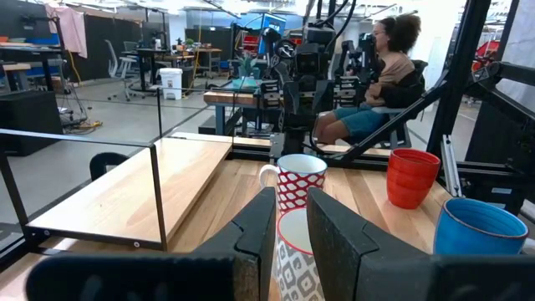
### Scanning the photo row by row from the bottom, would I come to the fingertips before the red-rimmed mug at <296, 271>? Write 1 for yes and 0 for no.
0.

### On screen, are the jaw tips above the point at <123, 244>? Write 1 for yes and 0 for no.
1.

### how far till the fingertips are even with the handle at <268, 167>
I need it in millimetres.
330 millimetres.

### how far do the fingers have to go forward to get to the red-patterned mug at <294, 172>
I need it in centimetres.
29.8 centimetres.

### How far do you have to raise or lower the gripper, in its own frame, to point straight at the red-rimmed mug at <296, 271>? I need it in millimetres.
Down by 151 millimetres.

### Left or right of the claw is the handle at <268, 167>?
Left.

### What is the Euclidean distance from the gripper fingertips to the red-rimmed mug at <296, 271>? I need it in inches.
7.6 inches.

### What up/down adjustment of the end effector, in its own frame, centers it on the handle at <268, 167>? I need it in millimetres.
Down by 127 millimetres.

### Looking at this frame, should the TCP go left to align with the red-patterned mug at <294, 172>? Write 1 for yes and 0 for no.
0

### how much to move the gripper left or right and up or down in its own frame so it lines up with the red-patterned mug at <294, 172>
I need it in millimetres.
Right by 29 millimetres, down by 121 millimetres.

